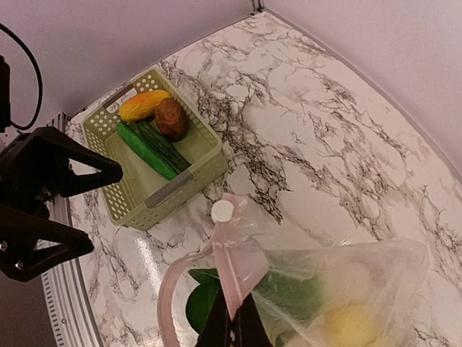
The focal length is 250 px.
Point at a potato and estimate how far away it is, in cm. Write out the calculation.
Pixel: (171, 118)
Edge pixels: (161, 100), (180, 139)
Span in the image = √((180 − 161)² + (139 − 100)²) = 43 px
True span ≈ 8.6 cm
Distance from the camera = focal length × true span / span in the image = 250 × 8.6 / 43 = 50.0 cm
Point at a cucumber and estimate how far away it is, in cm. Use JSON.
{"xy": [148, 148], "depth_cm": 47.1}
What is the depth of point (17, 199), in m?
0.143
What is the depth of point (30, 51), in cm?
48.6
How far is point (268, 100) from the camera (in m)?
0.483
